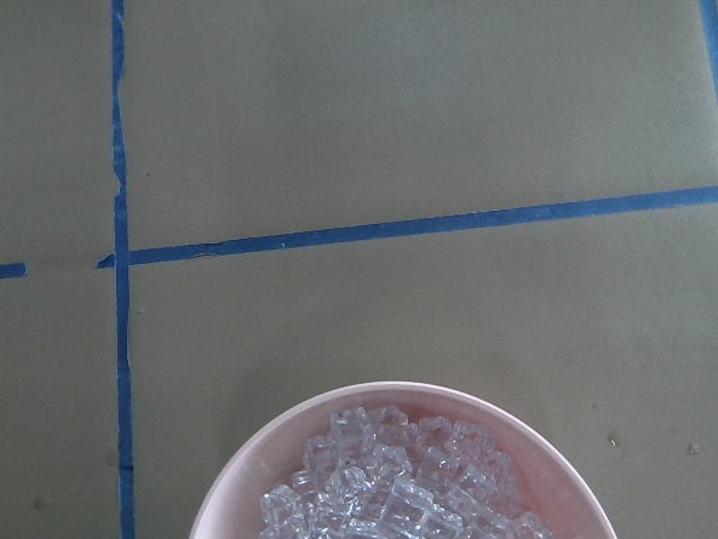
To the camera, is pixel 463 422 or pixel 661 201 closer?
pixel 463 422

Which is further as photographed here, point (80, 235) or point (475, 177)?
point (80, 235)

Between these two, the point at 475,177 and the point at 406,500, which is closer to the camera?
the point at 406,500

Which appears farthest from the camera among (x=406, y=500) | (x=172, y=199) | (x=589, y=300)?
(x=172, y=199)

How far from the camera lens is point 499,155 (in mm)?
365

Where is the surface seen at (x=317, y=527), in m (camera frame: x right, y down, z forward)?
(-0.023, 0.142, 0.310)

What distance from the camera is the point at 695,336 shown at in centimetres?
34.0

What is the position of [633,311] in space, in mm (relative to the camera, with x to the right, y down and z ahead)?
(170, 26, 346)

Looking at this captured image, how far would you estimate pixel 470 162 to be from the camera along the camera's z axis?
1.205 ft

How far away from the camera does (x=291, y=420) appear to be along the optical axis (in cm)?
27.0

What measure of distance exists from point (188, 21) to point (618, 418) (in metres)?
0.40

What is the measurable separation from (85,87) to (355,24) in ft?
0.66

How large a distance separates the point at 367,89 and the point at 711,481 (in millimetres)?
324

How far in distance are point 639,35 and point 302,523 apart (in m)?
0.37

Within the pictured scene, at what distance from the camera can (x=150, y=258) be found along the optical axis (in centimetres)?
38.7

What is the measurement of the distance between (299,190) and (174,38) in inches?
5.86

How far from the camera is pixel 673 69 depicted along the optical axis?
358 millimetres

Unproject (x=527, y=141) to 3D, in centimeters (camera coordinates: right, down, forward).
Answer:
(11.0, -8.4, 36.4)

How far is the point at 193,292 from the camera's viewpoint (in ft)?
1.25

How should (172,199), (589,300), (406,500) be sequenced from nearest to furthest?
(406,500)
(589,300)
(172,199)

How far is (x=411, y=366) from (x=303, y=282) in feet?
0.29

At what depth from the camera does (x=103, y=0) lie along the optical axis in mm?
413

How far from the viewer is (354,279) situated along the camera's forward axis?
1.210 ft
